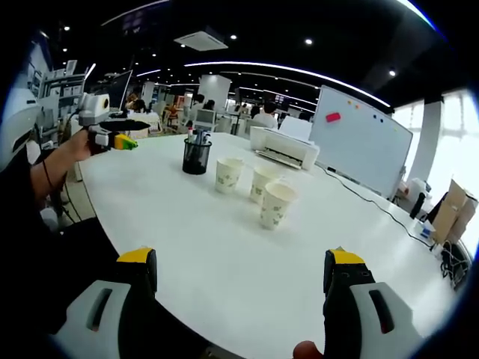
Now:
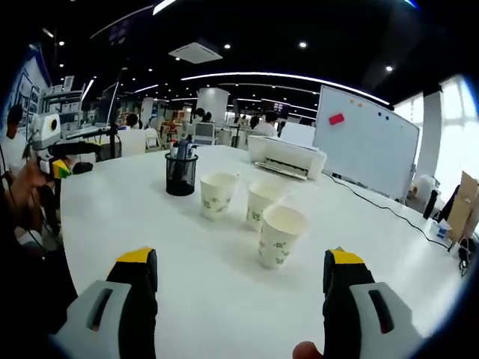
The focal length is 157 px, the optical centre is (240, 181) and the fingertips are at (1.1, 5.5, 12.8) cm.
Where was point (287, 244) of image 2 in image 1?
[281, 209]
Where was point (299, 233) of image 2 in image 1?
[291, 200]
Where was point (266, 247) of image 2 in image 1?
[266, 211]
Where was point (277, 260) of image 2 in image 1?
[274, 221]
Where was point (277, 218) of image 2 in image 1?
[275, 189]
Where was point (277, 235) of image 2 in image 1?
[275, 202]
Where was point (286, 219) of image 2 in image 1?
[282, 191]
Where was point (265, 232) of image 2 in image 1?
[266, 201]
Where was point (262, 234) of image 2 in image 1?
[264, 202]
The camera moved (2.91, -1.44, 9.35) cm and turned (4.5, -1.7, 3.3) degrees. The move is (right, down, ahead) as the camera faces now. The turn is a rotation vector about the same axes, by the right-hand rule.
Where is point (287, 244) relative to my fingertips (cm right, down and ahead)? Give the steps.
Same point in image 1: (281, 209)
Lens distortion: too large to triangulate
Depth ≈ 19.3 cm
Right of the camera ≈ 6.3 cm
Down from the camera ≈ 8.5 cm
From the fingertips = (right, down, depth) − fingertips = (6.3, 8.5, 19.3) − (1.1, 5.5, 12.8) = (5.2, 3.0, 6.5) cm
Between the fingers? no
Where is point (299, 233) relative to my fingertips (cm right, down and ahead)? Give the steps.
Same point in image 1: (291, 200)
Lens distortion: too large to triangulate
Depth ≈ 18.6 cm
Right of the camera ≈ 7.7 cm
Down from the camera ≈ 6.7 cm
From the fingertips = (right, down, depth) − fingertips = (7.7, 6.7, 18.6) − (1.1, 5.5, 12.8) = (6.6, 1.2, 5.8) cm
Between the fingers? no
